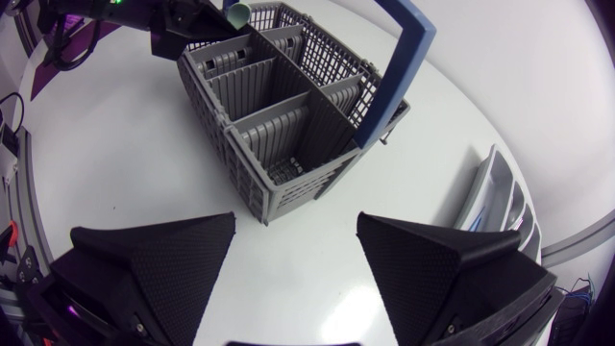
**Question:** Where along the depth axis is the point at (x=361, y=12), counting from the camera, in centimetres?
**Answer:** approx. 53.5 cm

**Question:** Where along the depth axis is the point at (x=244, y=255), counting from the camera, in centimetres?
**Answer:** approx. 20.3 cm

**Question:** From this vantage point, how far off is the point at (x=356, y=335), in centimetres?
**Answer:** approx. 17.9 cm

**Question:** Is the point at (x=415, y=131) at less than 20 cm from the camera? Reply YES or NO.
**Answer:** NO

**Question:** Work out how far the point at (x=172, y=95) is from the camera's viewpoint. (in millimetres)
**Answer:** approx. 274 mm

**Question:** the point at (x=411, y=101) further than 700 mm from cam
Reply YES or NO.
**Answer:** NO

